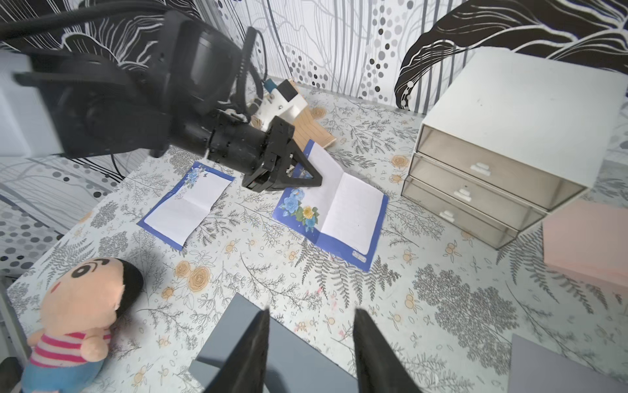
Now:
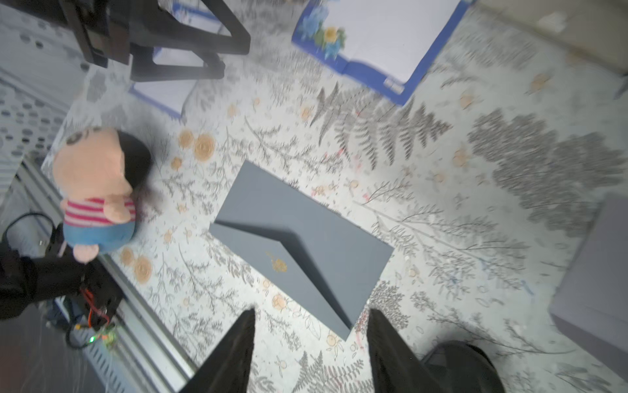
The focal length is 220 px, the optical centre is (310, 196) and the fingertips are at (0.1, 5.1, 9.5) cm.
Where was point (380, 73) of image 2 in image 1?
[349, 246]
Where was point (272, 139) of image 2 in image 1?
[263, 275]
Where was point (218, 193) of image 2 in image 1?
[205, 325]
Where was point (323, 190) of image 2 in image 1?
[305, 326]
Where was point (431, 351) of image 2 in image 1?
out of view
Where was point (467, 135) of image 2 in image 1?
[412, 283]
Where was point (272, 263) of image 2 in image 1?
out of view
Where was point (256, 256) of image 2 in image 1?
out of view
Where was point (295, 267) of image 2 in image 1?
out of view
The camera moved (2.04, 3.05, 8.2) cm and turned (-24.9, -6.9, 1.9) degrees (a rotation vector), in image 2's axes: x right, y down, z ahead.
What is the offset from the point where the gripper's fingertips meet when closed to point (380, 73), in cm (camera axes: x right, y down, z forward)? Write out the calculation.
Match in image 1: (349, 246)
Lens distortion: small, but non-square pixels can throw off triangulation
Depth by eye ≈ 26.0 cm
Right of the camera ≈ 8.2 cm
Down from the camera ≈ -13.6 cm
Offset = (right, down, depth) - fingertips = (8.2, -13.6, 26.0) - (0.1, 5.1, 9.5) = (8.1, -18.7, 16.5) cm
If I closed now, would that point be between the fingertips? no
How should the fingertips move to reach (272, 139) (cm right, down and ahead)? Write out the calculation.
Match in image 1: (263, 275)
Lens distortion: small, but non-square pixels can throw off triangulation
Depth by eye ≈ 29.8 cm
Right of the camera ≈ -5.1 cm
Down from the camera ≈ -7.3 cm
Offset = (right, down, depth) - fingertips = (-5.1, -7.3, 29.8) - (0.1, 5.1, 9.5) = (-5.2, -12.4, 20.3) cm
If I closed now, would that point be between the fingertips? no
